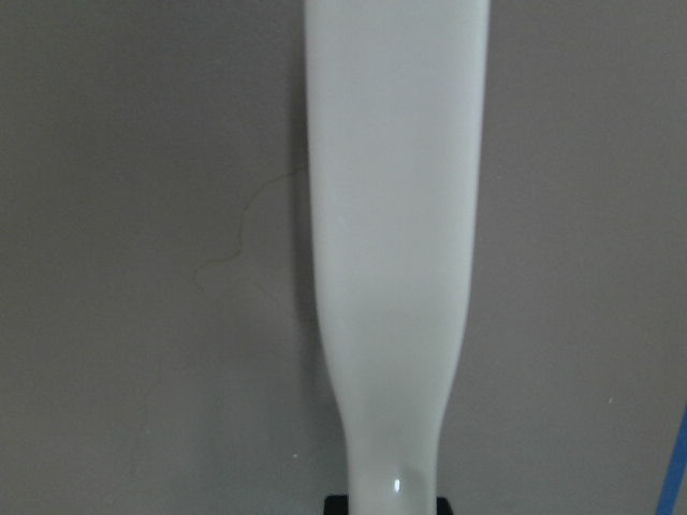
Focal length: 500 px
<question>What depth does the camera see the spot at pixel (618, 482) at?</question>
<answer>27.0 cm or so.</answer>
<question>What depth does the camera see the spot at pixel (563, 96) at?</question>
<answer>20.4 cm or so.</answer>
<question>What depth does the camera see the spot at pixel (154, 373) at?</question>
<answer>22.9 cm or so.</answer>
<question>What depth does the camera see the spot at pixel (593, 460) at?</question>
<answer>26.4 cm or so.</answer>
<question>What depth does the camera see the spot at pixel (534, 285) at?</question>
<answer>23.0 cm or so.</answer>
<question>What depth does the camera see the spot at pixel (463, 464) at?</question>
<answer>25.8 cm or so.</answer>
